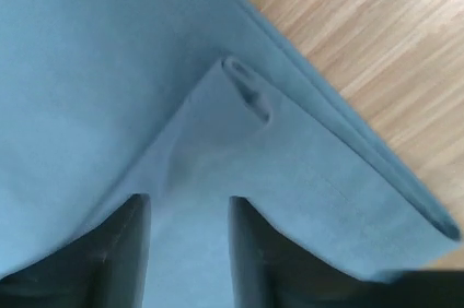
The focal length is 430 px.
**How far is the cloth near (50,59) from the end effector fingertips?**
7.9 cm

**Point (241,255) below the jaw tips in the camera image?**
yes

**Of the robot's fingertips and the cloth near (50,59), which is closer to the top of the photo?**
the cloth near (50,59)

